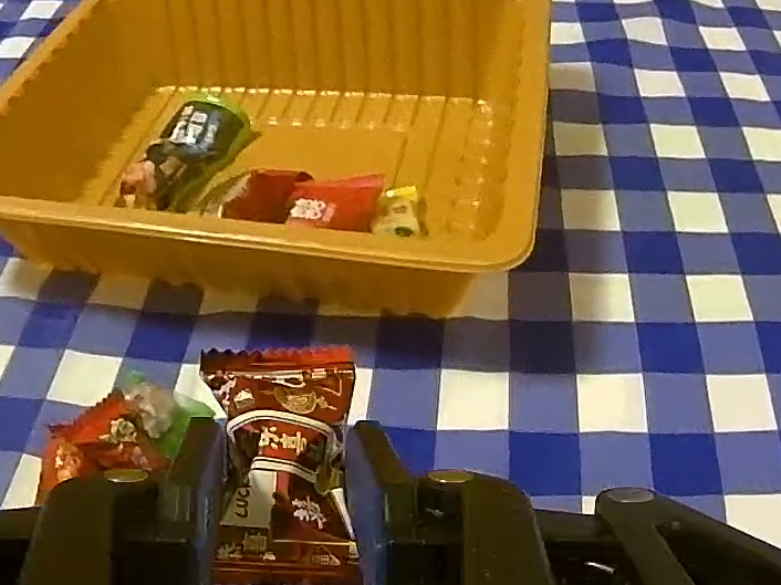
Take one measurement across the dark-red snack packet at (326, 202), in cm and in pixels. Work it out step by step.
Physical size ≈ 3.9 cm
Opposite edges: (291, 202), (377, 202)
Size in the image = 377 - 291 = 86 px
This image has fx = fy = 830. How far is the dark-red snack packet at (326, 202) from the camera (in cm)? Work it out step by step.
Distance from the camera = focal length · physical size / size in the image = 830 · 3.9 / 86 = 37.6 cm
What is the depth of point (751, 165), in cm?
38.6
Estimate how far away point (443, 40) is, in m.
0.438
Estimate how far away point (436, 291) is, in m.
0.327
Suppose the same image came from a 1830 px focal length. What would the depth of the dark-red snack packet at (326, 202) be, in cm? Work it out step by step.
Distance from the camera = focal length · physical size / size in the image = 1830 · 3.9 / 86 = 83.0 cm
